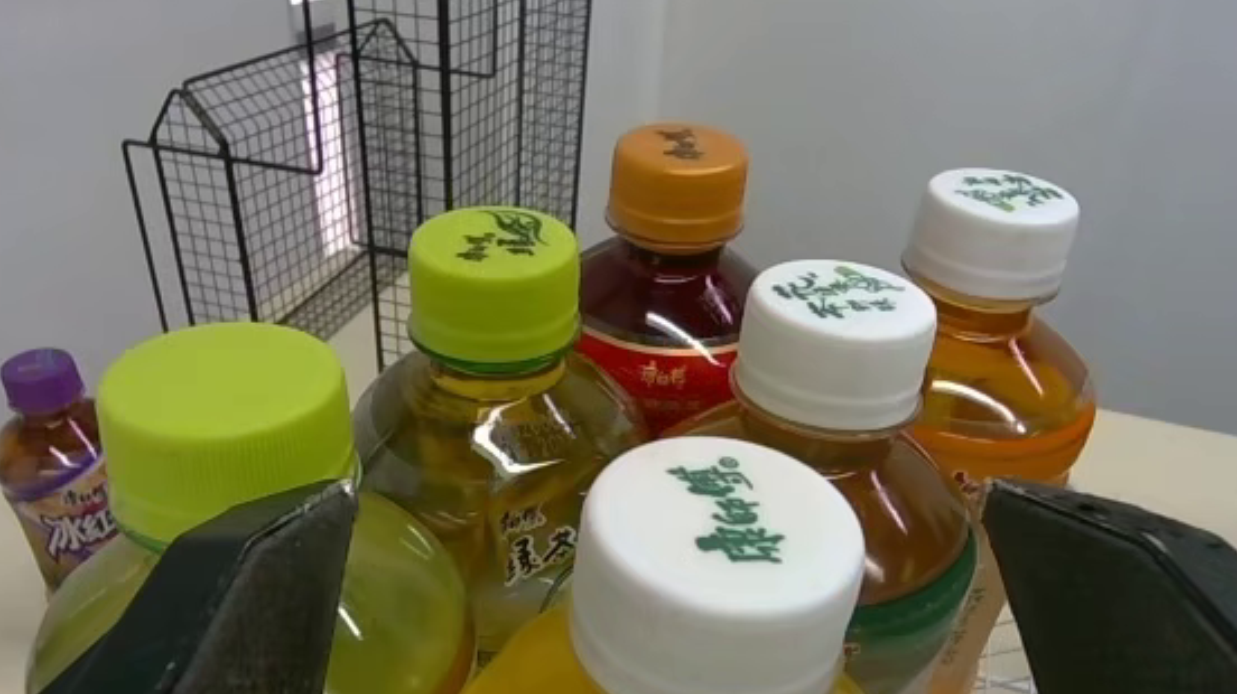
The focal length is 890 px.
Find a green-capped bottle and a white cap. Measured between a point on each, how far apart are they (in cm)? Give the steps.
Green-capped bottle: at (489, 430), depth ≈ 16.4 cm
White cap: at (718, 549), depth ≈ 8.6 cm
Gap across the image ≈ 3.3 cm
Depth gap = 16.4 - 8.6 = 7.8 cm
Total distance = √(gap across the image² + depth gap²) = √(3.3² + 7.8²) = 8.5 cm
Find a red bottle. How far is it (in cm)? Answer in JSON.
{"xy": [664, 285], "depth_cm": 20.6}
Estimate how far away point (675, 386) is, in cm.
20.1
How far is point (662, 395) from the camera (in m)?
0.202
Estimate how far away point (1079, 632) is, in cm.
8.3
